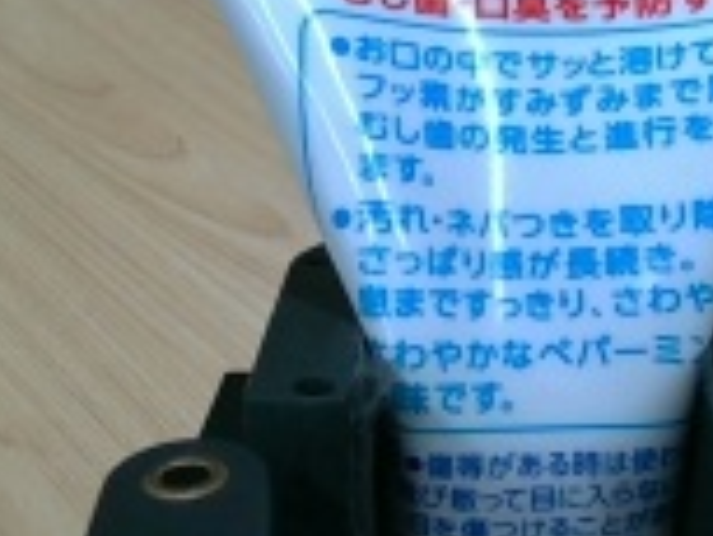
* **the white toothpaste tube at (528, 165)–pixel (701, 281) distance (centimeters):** 1.7
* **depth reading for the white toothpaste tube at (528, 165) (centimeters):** 8.1
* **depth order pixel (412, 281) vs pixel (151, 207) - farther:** pixel (151, 207)
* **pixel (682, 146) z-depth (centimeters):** 8.0
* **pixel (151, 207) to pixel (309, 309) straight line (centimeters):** 22.9
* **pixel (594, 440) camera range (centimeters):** 8.2
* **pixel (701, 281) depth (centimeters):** 8.1
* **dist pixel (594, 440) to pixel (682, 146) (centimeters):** 2.5
